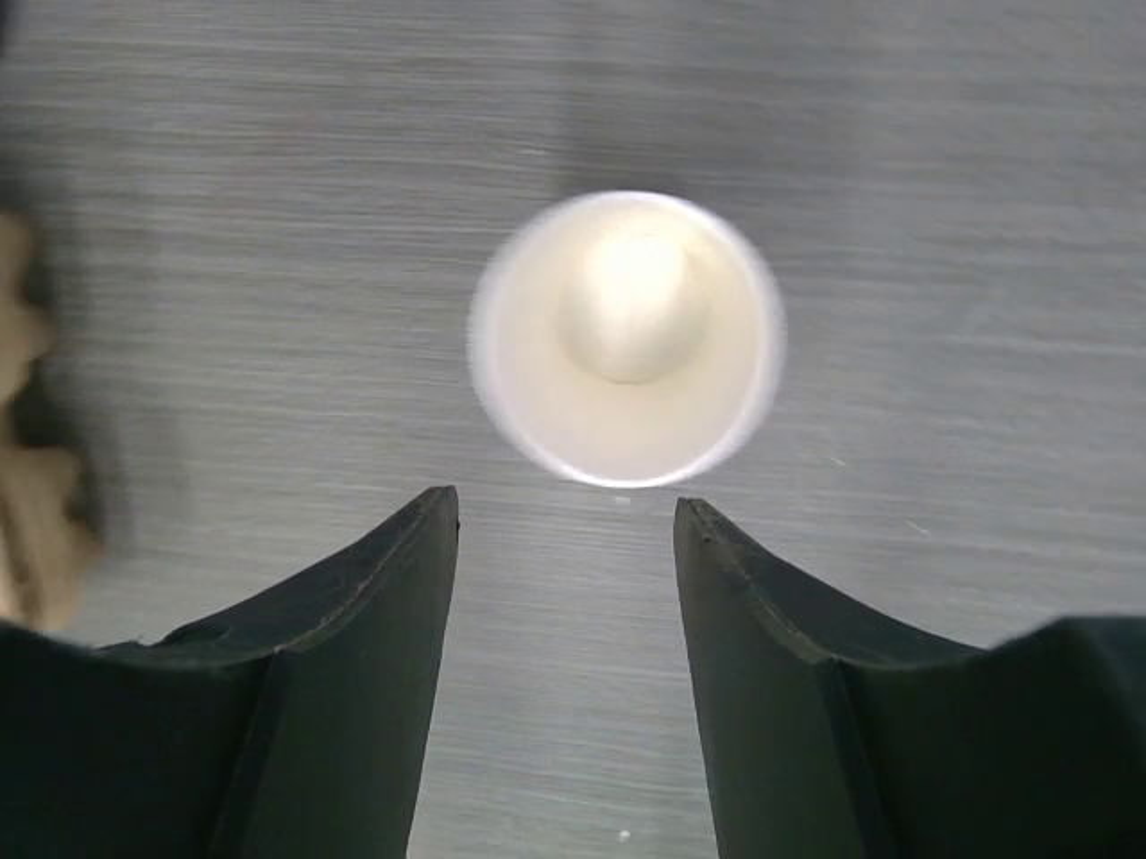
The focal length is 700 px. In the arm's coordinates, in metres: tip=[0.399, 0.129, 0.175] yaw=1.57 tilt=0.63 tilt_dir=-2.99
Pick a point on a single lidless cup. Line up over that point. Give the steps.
Single lidless cup: pixel (627, 340)
Spot straight below the gripper: (607, 388)
Offset right in the image ~ 0.008 m
Offset up in the image ~ 0.018 m
Image right, in the arm's axes = (cos(yaw), sin(yaw)) = (cos(1.57), sin(1.57)) = (0.001, 1.000)
Image up, in the arm's axes = (-sin(yaw), cos(yaw)) = (-1.000, 0.001)
Move = offset right * image right + offset up * image up = 0.008 * (0.001, 1.000) + 0.018 * (-1.000, 0.001) = (-0.018, 0.008) m
Goal = tip + move = (0.399, 0.129) + (-0.018, 0.008) = (0.381, 0.137) m
Distance to move = sqrt((-0.018)**2 + 0.008**2) = 0.01970 m
Lined up before the move (within 0.02 m)? 0.01970 < 0.02, so yes
